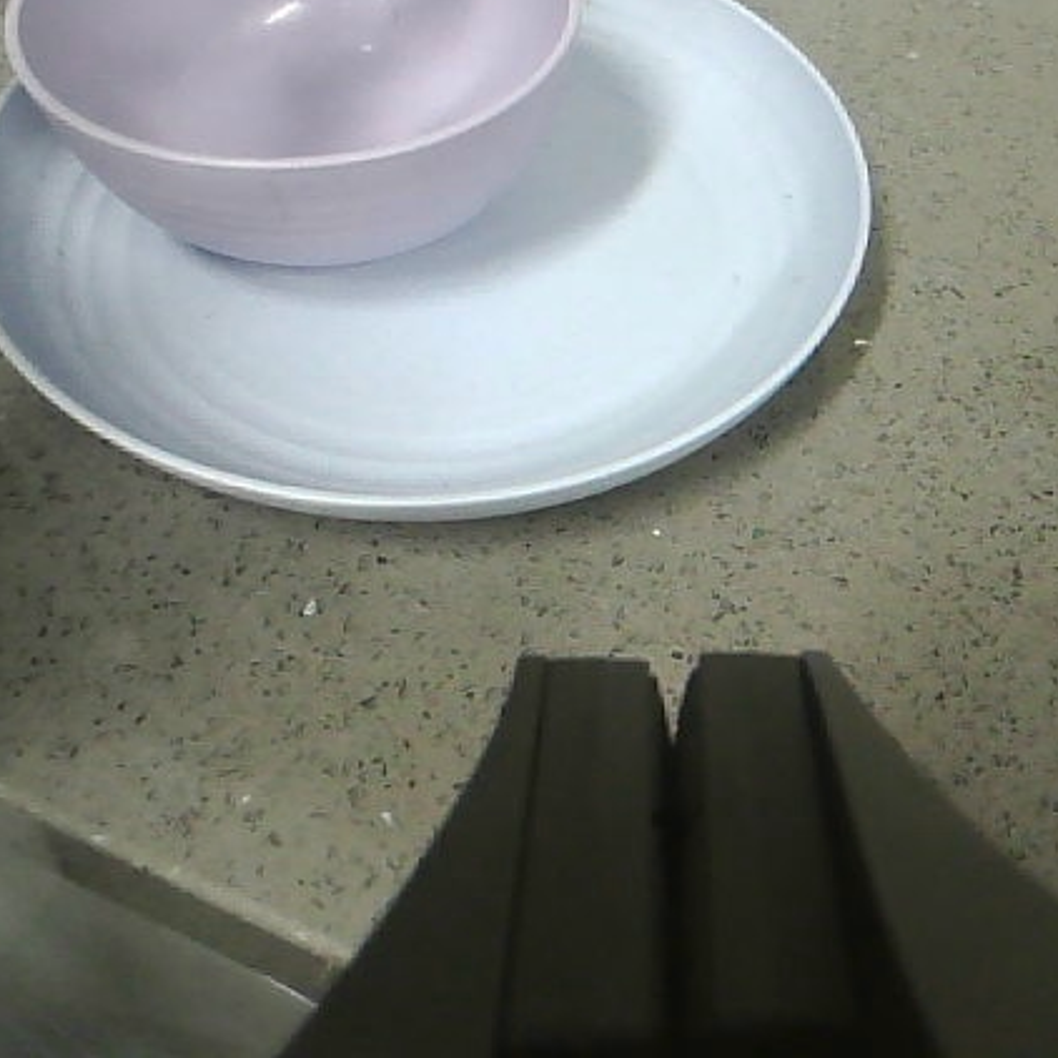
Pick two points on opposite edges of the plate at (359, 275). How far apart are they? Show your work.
True size ≈ 20.8 cm
Opposite edges: (15, 366), (859, 144)
Apparent size = √((859 − 15)² + (366 − 144)²) = 873 px
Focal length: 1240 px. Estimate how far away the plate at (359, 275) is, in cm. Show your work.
Depth = focal length × true size / apparent size = 1240 × 20.8 / 873 = 29.5 cm
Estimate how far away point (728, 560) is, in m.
0.277
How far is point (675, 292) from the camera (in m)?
0.324
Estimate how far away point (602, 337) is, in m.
0.311
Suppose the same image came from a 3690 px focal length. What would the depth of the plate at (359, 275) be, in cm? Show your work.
Depth = focal length × true size / apparent size = 3690 × 20.8 / 873 = 87.9 cm
